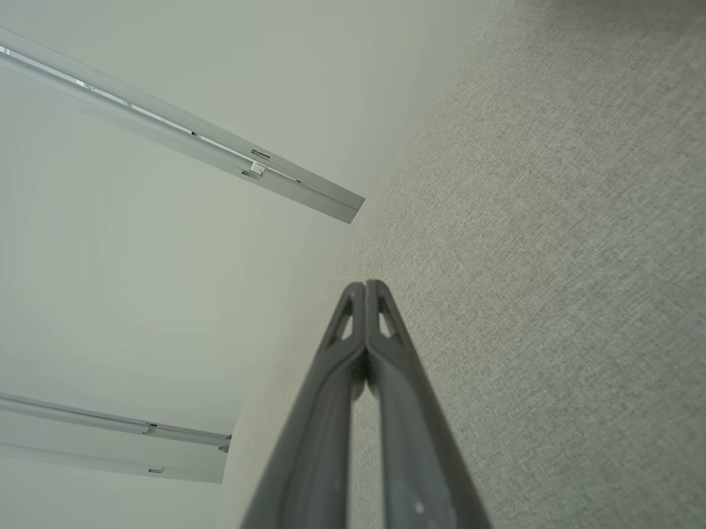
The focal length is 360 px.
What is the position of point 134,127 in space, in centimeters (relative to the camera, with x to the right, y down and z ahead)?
(-39.3, -24.8, 64.2)

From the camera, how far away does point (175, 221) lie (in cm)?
76.9

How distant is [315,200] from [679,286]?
688 millimetres

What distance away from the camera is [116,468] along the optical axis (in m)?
0.920

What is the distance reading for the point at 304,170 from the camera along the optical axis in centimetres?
72.9

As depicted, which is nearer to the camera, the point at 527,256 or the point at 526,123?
the point at 527,256

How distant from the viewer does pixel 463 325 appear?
213mm

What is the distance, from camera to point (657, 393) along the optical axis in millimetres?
125

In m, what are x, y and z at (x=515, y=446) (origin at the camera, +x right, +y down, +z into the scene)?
(0.074, 0.082, 0.163)

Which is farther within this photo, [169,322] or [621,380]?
[169,322]

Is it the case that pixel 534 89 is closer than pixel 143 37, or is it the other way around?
pixel 534 89

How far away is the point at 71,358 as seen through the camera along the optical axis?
984 mm

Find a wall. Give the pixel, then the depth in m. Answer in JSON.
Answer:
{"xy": [68, 278], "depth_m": 0.822}

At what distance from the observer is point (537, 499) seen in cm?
14.8

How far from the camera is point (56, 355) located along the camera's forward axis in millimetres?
965

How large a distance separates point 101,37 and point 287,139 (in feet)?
1.092

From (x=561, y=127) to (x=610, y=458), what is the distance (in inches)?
6.48

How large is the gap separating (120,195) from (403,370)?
0.819 metres
